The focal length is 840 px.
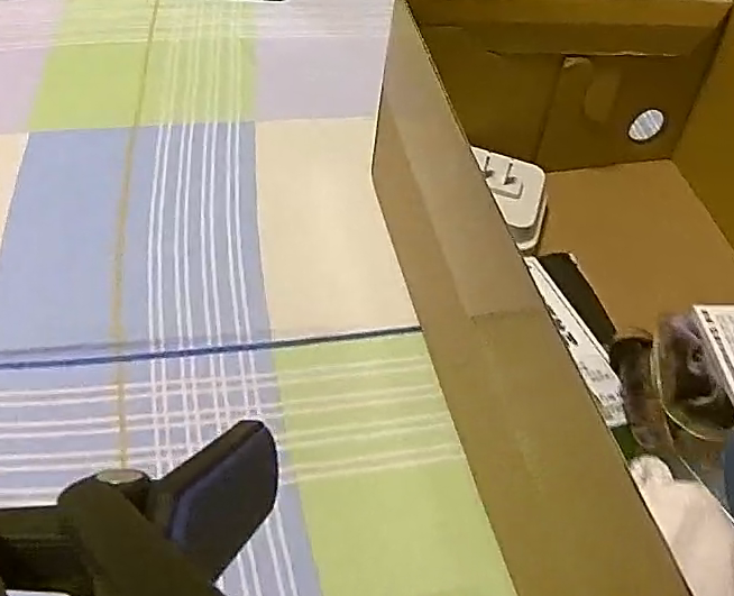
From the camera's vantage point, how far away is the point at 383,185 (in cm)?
45.5

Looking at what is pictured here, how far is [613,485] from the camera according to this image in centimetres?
22.7

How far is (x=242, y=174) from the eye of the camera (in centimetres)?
48.2

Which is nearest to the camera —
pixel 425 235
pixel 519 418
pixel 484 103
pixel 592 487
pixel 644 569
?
pixel 644 569

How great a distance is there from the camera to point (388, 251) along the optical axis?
45.2 cm

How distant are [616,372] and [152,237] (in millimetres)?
250

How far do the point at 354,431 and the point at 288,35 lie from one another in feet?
1.062

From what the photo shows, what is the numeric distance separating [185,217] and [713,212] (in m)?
0.319

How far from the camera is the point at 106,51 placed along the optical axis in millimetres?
547

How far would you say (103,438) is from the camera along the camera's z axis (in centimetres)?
36.1

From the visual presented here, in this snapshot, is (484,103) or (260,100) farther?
(260,100)

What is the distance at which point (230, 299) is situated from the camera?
0.420 metres

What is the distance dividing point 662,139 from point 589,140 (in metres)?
0.058

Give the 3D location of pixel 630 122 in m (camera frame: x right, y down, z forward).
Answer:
(0.162, -0.108, 0.492)

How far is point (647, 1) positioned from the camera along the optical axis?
418 mm

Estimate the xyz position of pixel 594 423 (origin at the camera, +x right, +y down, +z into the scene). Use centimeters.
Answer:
(6.5, 3.7, 23.3)

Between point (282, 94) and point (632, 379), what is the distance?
31.1 cm

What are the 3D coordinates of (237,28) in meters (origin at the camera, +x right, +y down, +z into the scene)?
(-0.098, -0.192, 0.580)

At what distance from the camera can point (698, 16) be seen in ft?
1.415

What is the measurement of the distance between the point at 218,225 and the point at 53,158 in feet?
0.384

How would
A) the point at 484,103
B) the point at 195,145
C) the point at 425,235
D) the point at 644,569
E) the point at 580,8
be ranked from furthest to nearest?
the point at 195,145 > the point at 484,103 > the point at 580,8 > the point at 425,235 > the point at 644,569

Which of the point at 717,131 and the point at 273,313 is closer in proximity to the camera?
the point at 273,313

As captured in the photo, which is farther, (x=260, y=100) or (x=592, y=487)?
(x=260, y=100)
